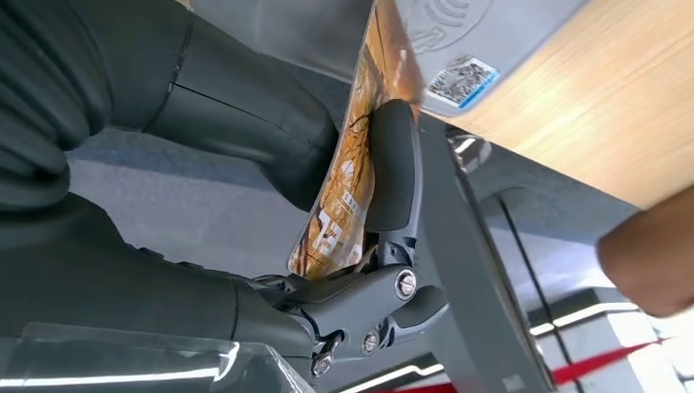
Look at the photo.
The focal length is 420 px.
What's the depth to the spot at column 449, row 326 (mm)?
1005
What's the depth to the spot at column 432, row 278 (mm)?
1072
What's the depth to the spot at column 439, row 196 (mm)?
1224
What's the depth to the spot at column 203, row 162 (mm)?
1453
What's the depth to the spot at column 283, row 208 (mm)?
1796
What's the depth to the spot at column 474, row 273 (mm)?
1106
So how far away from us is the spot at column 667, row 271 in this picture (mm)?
424
